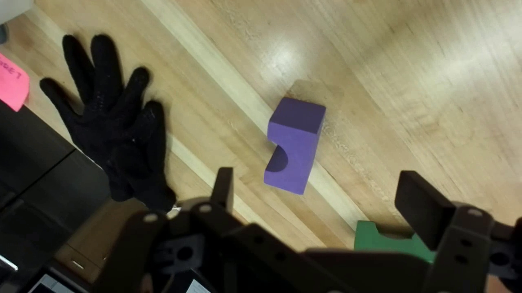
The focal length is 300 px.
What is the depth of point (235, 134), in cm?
30.8
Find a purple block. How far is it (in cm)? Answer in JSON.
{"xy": [295, 150], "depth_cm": 23.6}
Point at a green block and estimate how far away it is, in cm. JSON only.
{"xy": [387, 239], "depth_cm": 29.8}
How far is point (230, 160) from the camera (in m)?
0.339
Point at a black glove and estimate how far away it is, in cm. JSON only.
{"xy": [118, 121], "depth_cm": 32.7}
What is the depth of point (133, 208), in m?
2.494
